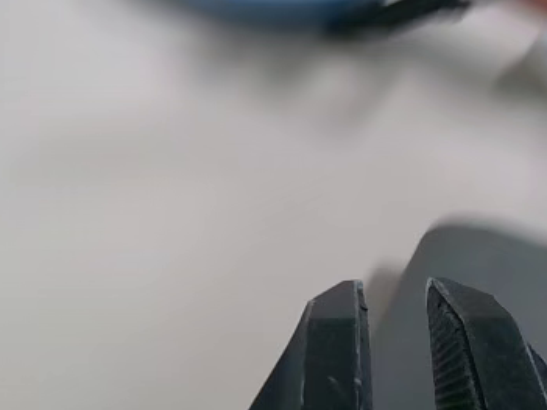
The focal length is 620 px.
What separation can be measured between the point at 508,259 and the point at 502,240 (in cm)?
1.1

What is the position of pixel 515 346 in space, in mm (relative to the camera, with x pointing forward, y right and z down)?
(70, 29, 17)

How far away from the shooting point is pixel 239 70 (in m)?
0.318

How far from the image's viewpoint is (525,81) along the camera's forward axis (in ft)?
1.049

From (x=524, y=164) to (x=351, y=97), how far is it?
0.089m

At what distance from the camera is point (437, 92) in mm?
310

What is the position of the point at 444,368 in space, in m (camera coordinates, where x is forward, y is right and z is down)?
(0.080, 0.023, 0.022)

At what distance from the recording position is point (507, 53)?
33.9 centimetres

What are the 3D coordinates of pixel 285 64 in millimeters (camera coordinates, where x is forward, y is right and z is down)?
(323, 7, -72)

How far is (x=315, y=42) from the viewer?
13.35 inches

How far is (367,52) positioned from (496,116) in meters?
0.079

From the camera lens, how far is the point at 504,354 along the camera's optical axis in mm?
69

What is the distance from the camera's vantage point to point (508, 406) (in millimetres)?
62

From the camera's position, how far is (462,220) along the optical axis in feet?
0.781

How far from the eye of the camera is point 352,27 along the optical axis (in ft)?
1.153
